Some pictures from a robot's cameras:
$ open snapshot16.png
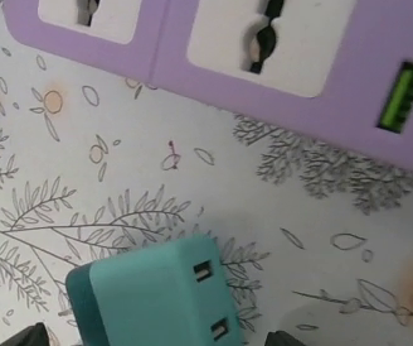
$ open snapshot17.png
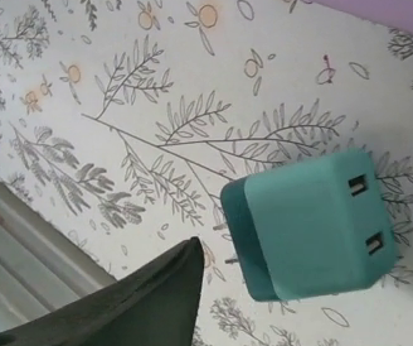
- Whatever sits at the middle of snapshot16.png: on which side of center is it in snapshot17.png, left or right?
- Right
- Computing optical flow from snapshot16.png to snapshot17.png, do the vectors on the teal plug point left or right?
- Right
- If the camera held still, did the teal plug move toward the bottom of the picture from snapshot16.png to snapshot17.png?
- No
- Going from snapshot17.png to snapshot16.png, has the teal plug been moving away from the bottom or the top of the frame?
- The top
